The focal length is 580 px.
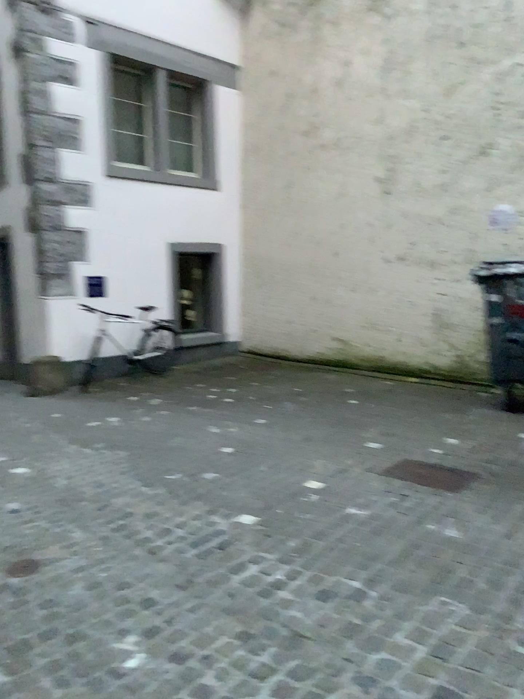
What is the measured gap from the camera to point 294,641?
7.13 ft

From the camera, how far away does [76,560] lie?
9.30 ft

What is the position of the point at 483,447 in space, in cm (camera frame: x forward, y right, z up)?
(414, 159, -76)

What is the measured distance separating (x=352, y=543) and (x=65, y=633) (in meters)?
1.37

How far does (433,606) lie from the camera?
7.68ft

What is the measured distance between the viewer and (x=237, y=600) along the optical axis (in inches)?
96.0

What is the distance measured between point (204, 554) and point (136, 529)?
0.51 meters

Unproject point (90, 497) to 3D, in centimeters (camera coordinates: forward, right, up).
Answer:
(366, -108, -98)

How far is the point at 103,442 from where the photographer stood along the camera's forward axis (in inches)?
190

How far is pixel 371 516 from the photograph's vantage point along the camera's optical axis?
124 inches

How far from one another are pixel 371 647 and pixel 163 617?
0.82 m

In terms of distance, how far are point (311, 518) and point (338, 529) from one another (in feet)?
0.65

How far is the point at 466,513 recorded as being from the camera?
311 centimetres

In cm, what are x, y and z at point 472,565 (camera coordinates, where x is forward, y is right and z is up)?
(262, 96, -101)

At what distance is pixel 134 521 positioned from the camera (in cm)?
326

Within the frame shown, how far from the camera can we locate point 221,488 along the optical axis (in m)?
3.68
